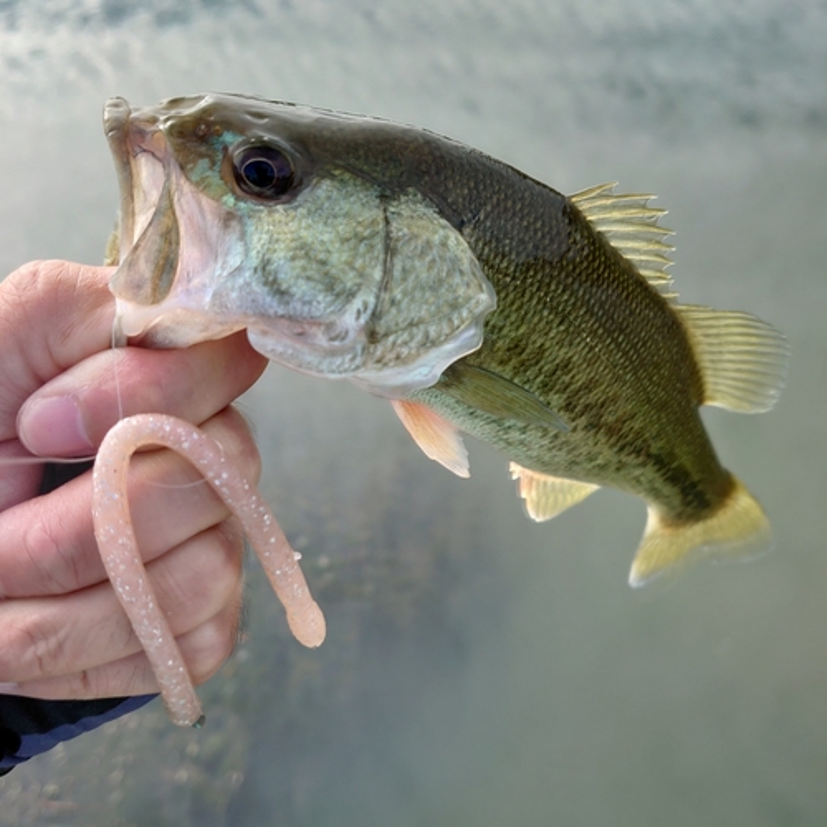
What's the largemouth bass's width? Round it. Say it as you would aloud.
six centimetres
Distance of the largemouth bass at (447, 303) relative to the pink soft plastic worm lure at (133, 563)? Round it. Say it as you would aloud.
nine centimetres
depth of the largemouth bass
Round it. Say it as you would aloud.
twenty-four centimetres
